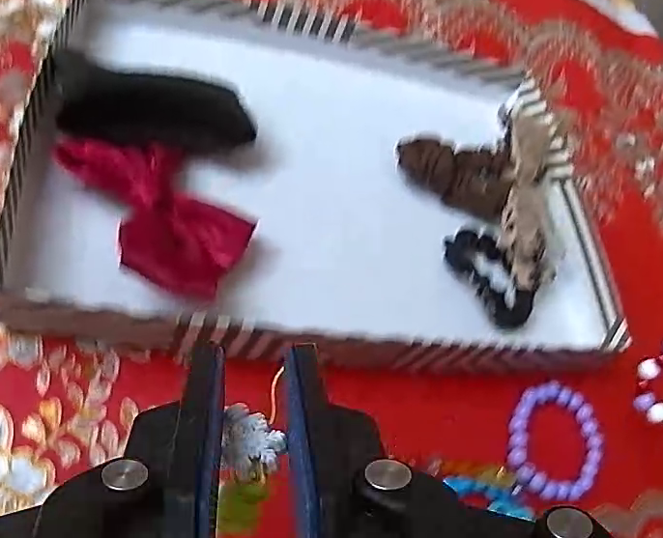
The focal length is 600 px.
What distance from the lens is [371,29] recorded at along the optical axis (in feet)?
1.243

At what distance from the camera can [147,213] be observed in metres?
0.250

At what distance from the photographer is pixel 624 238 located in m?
0.425

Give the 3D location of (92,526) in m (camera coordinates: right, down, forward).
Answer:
(-0.028, 0.032, 0.063)

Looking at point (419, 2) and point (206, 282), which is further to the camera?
point (419, 2)

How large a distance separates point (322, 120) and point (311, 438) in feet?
0.980

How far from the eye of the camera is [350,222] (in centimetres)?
32.8

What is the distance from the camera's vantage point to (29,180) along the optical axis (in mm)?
252

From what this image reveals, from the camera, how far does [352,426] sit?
0.093m

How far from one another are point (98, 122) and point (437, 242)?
0.198 meters

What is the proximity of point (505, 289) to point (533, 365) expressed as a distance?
0.177 ft

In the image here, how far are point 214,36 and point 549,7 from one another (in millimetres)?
338

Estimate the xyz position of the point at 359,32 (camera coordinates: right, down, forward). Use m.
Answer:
(0.021, -0.158, 0.379)

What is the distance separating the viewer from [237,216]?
0.279 metres

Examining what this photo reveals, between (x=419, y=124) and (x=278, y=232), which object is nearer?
(x=278, y=232)

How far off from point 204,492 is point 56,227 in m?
0.221

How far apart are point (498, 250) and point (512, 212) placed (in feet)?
0.078

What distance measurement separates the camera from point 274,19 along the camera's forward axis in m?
0.362

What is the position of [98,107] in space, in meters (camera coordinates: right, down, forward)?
(-0.111, -0.077, 0.262)

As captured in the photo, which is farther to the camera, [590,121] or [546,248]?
[590,121]

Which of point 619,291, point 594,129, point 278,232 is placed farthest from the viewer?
point 594,129

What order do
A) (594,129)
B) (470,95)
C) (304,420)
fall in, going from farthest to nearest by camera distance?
(594,129)
(470,95)
(304,420)

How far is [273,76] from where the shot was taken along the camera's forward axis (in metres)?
0.368
